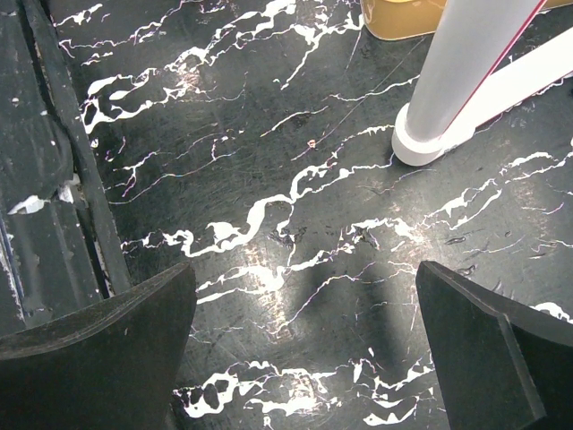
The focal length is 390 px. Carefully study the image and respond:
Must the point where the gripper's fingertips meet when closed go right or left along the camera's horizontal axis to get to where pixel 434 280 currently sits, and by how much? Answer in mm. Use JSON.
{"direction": "right", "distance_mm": 41}

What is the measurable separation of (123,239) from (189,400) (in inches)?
5.04

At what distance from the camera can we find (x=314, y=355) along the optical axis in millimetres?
266

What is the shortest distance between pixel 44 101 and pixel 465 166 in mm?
337

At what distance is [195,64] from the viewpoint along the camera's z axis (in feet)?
1.01

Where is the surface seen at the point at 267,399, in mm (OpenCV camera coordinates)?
(-13, 128, 269)

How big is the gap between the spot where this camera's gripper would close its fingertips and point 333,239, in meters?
0.13

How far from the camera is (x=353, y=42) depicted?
28.7 centimetres

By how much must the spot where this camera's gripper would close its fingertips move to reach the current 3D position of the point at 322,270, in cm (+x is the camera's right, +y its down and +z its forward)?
(1.8, 1.8, 12.3)

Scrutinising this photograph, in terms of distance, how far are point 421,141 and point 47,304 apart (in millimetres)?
298

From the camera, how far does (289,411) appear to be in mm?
265

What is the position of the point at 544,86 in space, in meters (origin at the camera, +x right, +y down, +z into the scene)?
(0.170, -0.085, 0.243)

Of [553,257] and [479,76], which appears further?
[553,257]

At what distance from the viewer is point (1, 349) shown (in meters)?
0.07

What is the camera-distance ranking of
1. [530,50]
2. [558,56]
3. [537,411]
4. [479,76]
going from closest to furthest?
[537,411] < [479,76] < [558,56] < [530,50]

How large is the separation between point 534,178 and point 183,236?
0.25 m

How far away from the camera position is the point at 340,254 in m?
0.27

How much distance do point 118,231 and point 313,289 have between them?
0.510 feet

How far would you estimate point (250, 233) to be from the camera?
284mm

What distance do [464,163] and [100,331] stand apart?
0.818 ft

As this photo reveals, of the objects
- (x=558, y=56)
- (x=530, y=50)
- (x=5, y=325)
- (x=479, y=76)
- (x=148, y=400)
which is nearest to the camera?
(x=148, y=400)

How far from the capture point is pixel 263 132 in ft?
0.96

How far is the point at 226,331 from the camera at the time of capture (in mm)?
279

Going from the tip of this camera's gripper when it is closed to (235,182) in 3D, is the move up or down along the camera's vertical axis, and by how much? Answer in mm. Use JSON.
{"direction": "up", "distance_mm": 45}

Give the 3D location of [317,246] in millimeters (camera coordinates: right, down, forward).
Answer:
(22, 23, 275)

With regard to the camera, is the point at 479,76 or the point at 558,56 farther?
the point at 558,56

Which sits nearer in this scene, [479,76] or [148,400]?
[148,400]
